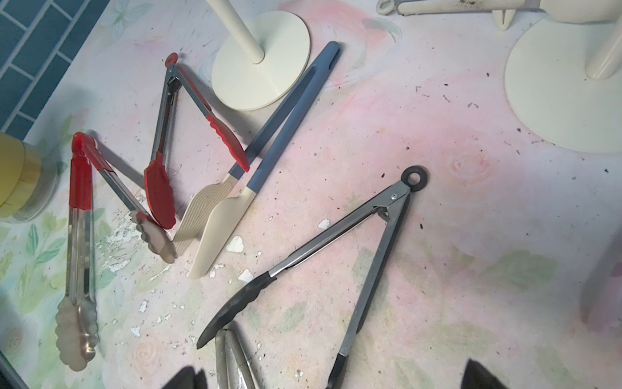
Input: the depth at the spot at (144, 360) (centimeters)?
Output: About 32.2 centimeters
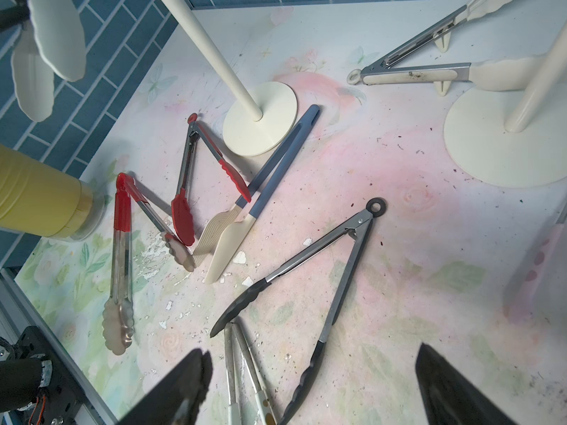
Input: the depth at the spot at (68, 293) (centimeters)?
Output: About 46.9 centimeters
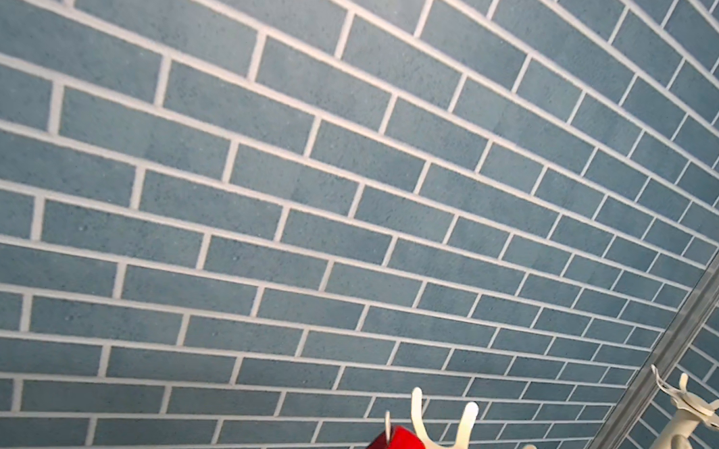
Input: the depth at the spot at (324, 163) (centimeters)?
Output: About 44.2 centimeters
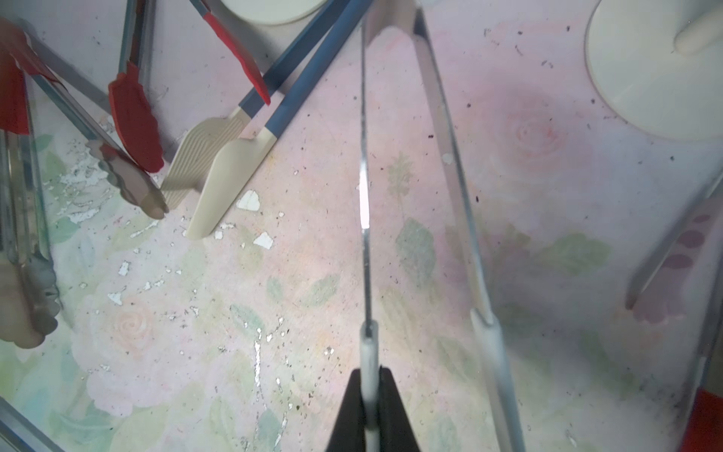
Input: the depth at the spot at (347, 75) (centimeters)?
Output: About 22.7 centimeters
